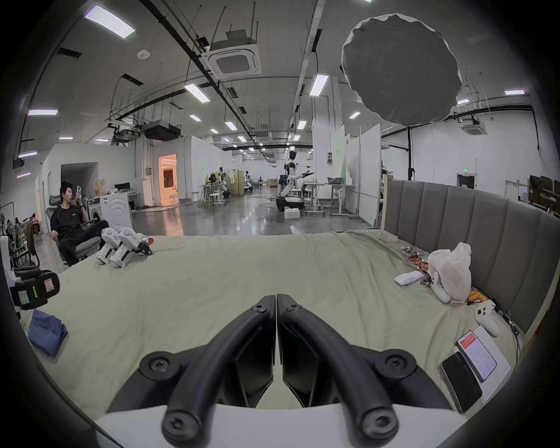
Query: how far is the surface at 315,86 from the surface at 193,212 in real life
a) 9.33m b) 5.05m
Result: b)
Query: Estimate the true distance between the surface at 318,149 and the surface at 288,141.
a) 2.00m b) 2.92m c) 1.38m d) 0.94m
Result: a)
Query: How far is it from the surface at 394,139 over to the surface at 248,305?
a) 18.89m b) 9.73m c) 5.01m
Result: b)
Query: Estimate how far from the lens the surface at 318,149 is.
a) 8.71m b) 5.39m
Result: b)
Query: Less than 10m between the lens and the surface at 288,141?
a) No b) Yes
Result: b)
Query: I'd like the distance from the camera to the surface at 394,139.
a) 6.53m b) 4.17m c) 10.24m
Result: a)
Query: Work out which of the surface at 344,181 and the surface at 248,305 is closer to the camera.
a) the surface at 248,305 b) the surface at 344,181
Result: a)
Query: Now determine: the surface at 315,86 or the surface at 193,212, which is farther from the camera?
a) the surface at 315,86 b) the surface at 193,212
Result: b)
